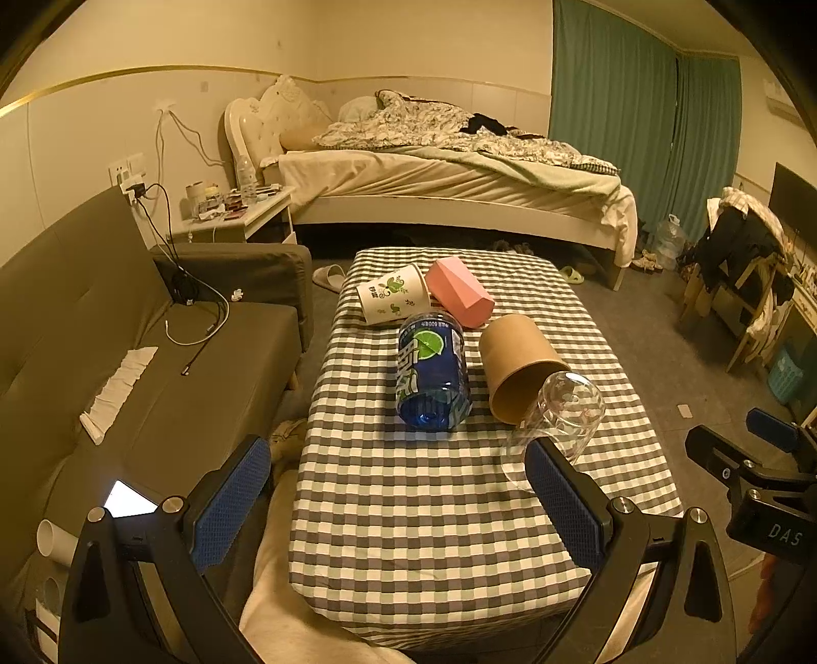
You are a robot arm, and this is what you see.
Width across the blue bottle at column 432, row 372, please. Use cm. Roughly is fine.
6
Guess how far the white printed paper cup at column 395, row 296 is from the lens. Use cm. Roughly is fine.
37
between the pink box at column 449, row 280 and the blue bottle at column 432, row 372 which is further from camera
pink box
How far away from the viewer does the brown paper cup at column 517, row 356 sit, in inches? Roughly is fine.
10
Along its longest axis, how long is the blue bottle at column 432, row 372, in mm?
115
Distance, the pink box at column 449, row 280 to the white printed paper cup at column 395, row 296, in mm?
80
